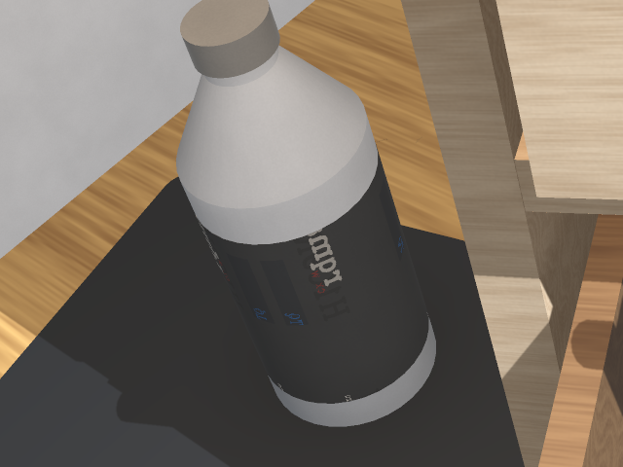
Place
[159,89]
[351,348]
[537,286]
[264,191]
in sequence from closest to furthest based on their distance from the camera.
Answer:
[537,286] → [264,191] → [351,348] → [159,89]

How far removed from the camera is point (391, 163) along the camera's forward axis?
0.636m

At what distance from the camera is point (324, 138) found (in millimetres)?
449

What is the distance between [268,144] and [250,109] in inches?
0.50

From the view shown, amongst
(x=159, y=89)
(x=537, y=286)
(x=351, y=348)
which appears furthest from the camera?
(x=159, y=89)

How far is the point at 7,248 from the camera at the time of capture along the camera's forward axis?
770 mm

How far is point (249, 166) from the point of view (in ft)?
1.463

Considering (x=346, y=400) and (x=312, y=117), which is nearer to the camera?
(x=312, y=117)

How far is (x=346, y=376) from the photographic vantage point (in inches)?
20.03

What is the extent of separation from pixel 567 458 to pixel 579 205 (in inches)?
1.95

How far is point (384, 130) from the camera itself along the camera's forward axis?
0.654 metres

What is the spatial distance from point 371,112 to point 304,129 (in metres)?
0.225

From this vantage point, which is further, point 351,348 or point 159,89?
point 159,89

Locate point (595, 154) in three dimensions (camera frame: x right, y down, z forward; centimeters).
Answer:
(5.0, -1.4, 23.8)

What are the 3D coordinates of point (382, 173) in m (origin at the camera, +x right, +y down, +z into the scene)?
(0.025, -0.021, 0.480)

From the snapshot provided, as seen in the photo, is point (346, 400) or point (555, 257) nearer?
point (555, 257)

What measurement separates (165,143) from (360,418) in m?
0.224

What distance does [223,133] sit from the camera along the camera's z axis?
44.6cm

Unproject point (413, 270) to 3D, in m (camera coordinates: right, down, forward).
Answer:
(0.039, 0.014, 0.517)

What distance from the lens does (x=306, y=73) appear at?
45.3 cm

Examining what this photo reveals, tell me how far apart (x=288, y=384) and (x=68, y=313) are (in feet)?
0.463

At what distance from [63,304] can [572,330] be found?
0.393 metres

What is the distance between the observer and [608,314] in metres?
0.273
